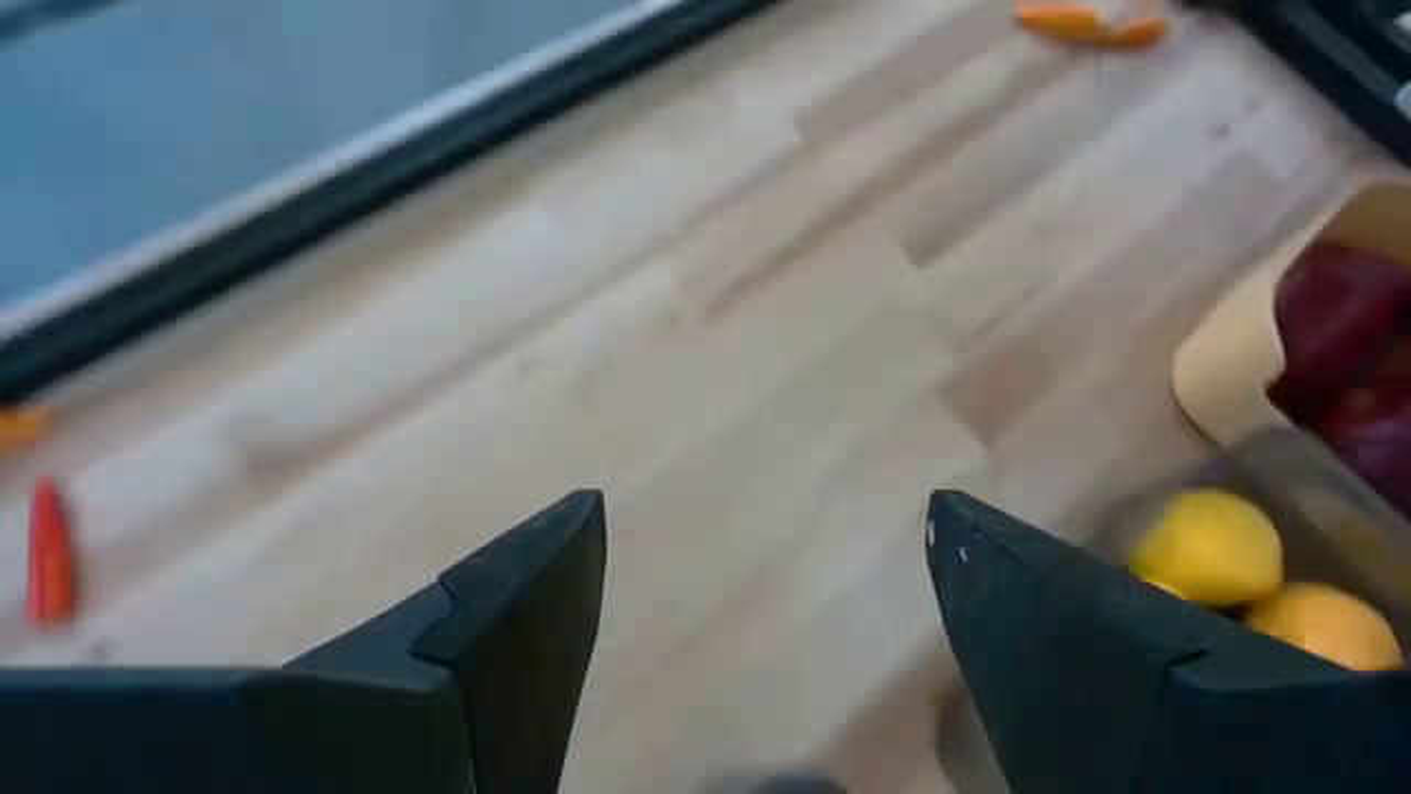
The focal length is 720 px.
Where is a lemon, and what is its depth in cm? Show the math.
Location: (1207, 554)
Edges: (1156, 522), (1280, 579)
Apparent size = √((1280 - 1156)² + (579 - 522)²) = 136 px
Real size ≈ 5.9 cm
Distance = focal length · real size / apparent size = 720 · 5.9 / 136 = 31.2 cm
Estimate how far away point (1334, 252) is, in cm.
34.9
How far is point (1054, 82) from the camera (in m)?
0.444
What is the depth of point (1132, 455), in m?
0.364
